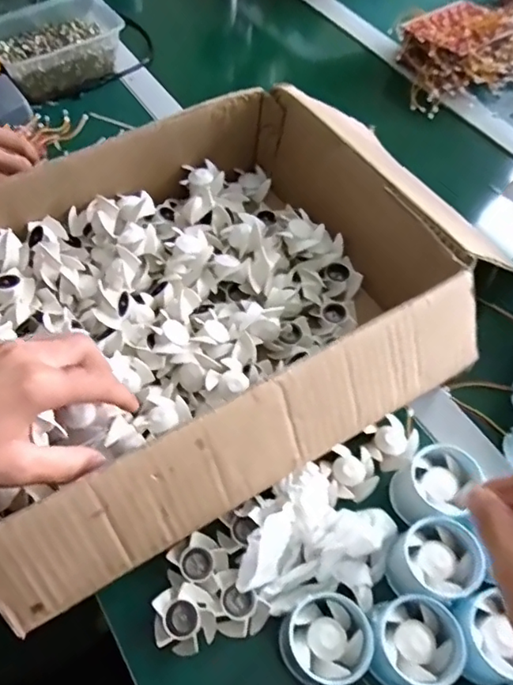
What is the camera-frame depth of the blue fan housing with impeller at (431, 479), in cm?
42.5
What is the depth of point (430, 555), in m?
0.364
